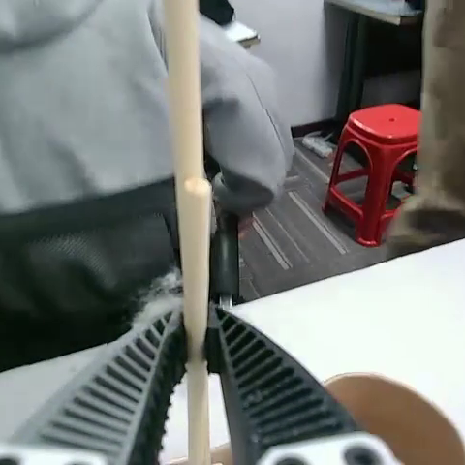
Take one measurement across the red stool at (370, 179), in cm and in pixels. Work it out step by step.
Actual span: about 58.9 cm
Edge pixels: (357, 241), (388, 105)
Span in pixels = sqrt((388 - 357)^2 + (241 - 105)^2) = 139 px
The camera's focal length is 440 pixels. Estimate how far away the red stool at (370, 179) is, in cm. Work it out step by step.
Distance = focal length * actual span / span in pixels = 440 * 58.9 / 139 = 186.4 cm
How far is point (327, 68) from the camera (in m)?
2.576
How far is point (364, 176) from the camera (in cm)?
217.9
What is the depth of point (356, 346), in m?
0.453
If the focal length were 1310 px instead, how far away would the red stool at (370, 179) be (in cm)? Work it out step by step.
Distance = focal length * actual span / span in pixels = 1310 * 58.9 / 139 = 555.1 cm
